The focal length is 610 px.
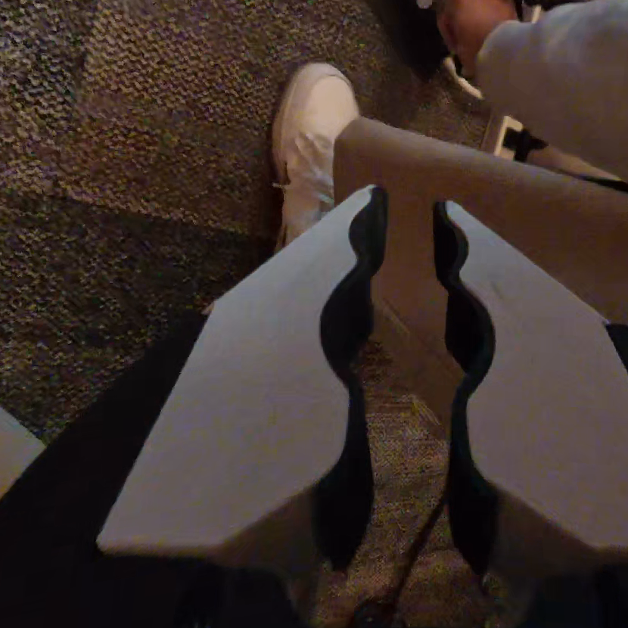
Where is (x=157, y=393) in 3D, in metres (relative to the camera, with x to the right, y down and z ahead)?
(-0.020, 0.010, 0.089)

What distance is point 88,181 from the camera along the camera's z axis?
0.614m

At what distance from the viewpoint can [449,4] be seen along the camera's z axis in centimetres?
62.3

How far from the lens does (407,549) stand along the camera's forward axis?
3.240ft

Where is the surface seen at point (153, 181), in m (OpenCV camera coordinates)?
(-0.152, -0.136, 0.639)

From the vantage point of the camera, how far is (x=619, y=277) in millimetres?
261

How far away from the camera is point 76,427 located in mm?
85

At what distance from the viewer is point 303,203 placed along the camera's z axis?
651 mm

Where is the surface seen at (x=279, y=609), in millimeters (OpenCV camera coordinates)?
(-2, 28, 62)

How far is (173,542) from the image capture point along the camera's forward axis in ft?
0.231

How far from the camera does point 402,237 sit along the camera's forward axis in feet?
1.377

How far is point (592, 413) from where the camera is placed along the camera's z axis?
0.076 metres
